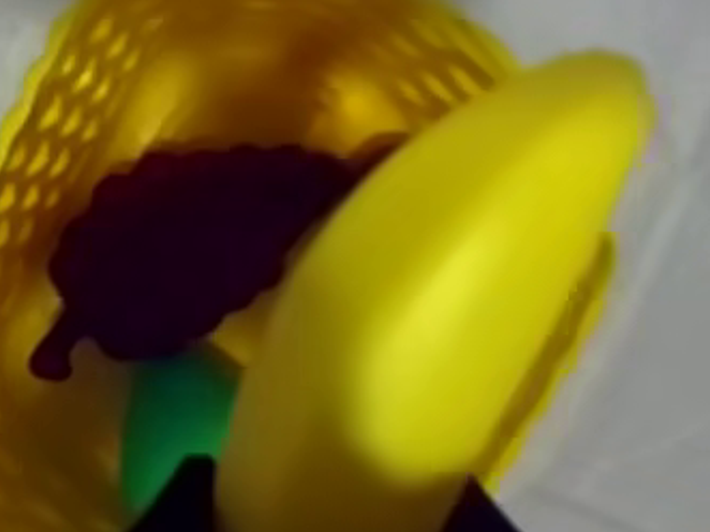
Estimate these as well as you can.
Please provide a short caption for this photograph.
Gripper holding a yellow object above a basket

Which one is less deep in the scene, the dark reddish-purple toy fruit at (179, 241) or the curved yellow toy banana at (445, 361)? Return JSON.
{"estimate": "curved yellow toy banana"}

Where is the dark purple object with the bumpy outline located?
In the yellow basket

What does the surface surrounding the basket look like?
The surface is plain and pale, appearing whitish-grey.

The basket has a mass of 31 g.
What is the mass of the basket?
31 g

